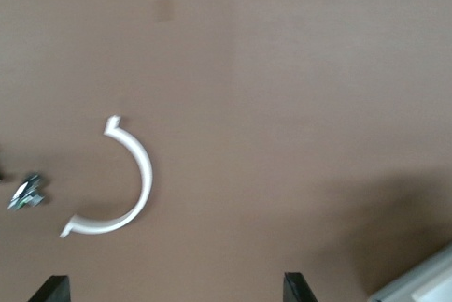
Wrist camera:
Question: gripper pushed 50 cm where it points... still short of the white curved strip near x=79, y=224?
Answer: no

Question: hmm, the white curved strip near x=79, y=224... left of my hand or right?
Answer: left

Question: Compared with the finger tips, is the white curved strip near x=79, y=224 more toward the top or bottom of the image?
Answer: top

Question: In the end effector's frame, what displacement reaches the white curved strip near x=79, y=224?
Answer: left: 17.5 cm, down: 9.2 cm, forward: 37.6 cm

